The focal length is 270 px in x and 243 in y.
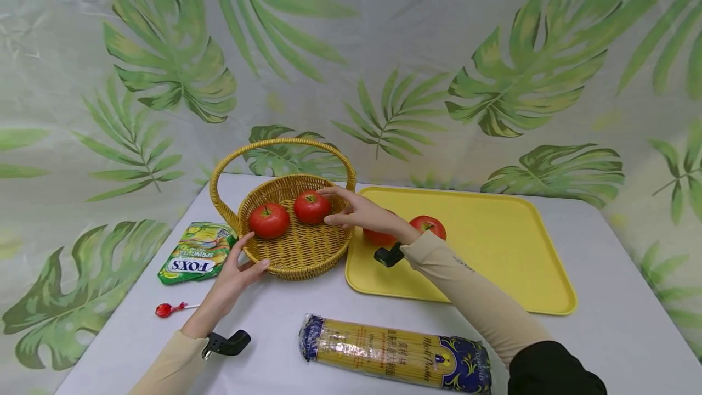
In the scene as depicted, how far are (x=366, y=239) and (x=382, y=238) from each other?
3.7 cm

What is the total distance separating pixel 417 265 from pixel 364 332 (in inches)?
6.49

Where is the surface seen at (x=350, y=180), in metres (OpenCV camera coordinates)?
(0.008, -0.038, 0.489)

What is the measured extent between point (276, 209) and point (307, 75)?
0.29 meters

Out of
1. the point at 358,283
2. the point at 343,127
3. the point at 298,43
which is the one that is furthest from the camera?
the point at 343,127

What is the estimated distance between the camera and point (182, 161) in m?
0.61

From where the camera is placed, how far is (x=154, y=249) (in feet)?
1.84

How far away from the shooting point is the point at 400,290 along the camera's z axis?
50.6cm

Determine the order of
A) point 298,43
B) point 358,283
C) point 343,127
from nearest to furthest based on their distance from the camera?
point 298,43 → point 358,283 → point 343,127

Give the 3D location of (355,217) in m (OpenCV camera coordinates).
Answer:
(0.015, 0.033, 0.422)

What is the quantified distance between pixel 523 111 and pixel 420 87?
7.92 inches

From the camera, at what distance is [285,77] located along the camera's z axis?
0.49 m

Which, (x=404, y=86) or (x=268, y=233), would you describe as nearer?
(x=404, y=86)

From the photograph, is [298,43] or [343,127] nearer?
[298,43]

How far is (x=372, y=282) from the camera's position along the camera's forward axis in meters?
0.51

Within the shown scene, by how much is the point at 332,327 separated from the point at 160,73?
606 millimetres

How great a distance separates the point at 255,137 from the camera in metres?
0.62

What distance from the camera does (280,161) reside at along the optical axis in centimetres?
68.9

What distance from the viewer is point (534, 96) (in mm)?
455

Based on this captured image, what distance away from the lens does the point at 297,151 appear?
0.64 m

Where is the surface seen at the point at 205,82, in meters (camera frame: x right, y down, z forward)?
(-0.265, -0.244, 0.499)

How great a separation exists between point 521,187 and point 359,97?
0.47 m
